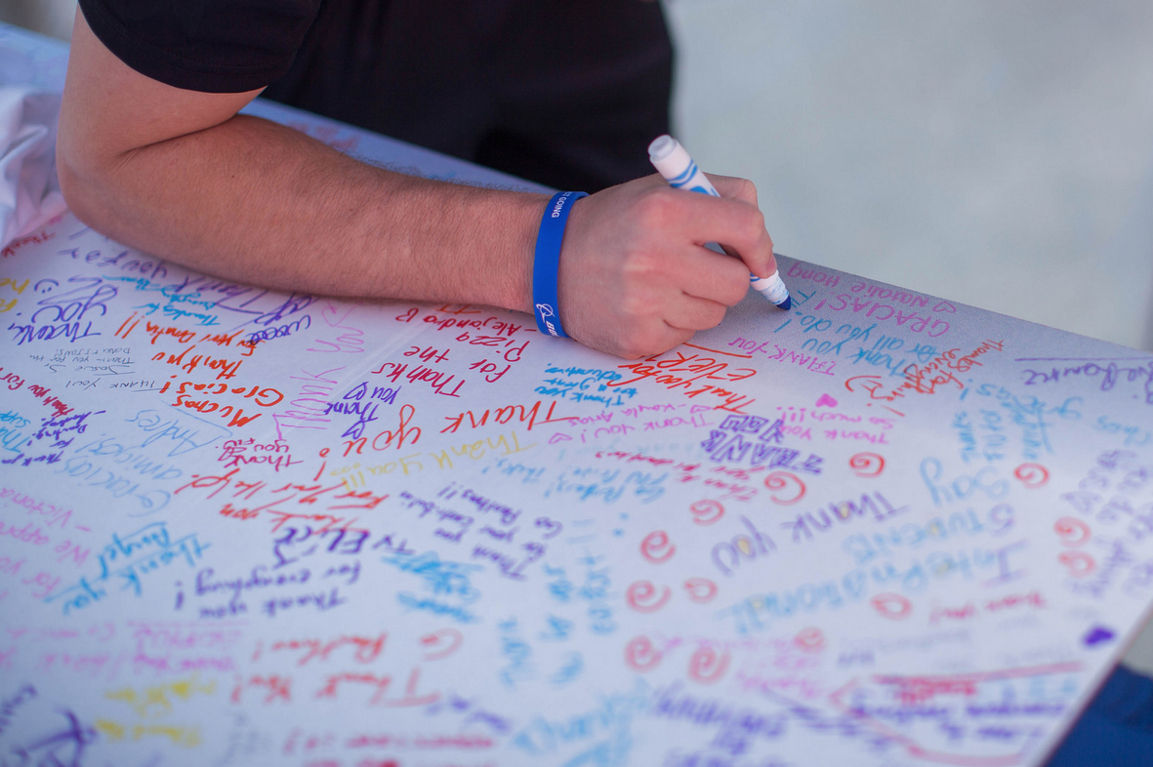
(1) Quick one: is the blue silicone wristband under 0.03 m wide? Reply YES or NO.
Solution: YES.
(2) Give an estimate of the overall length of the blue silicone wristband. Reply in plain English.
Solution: I make the blue silicone wristband about 0.076 m.
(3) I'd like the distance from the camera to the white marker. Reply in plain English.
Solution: 0.498 m.
